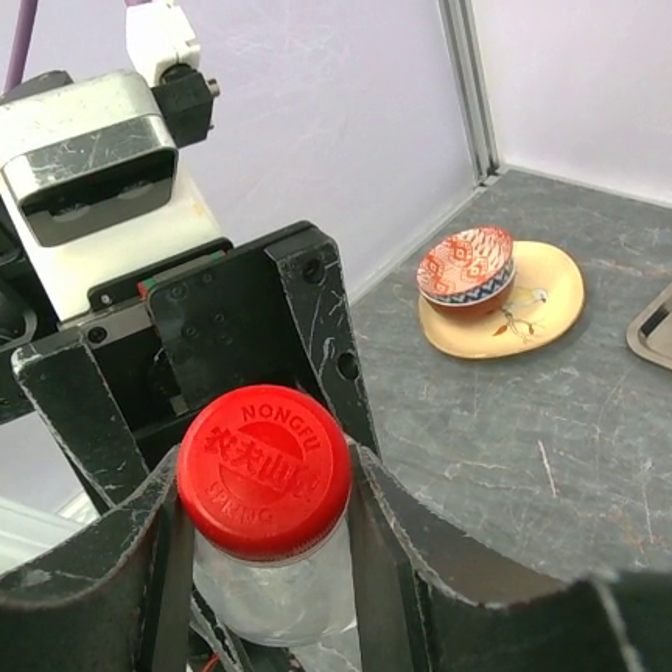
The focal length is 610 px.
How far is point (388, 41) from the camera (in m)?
0.808
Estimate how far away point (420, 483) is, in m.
0.657
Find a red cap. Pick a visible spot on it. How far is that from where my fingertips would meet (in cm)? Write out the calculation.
Where the fingertips would meet: at (275, 459), depth ~ 14.9 cm
Red cap: at (263, 470), depth ~ 10.8 cm
Ahead = object depth - fingertip depth = 10.8 - 14.9 = -4.1 cm
Right of the fingertips ~ -0.2 cm
Down from the fingertips ~ -0.4 cm
Distance = sqrt(ahead**2 + right**2 + down**2) = sqrt((-4.1)**2 + (-0.2)**2 + (-0.4)**2) = 4.1 cm
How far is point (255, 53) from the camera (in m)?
0.718
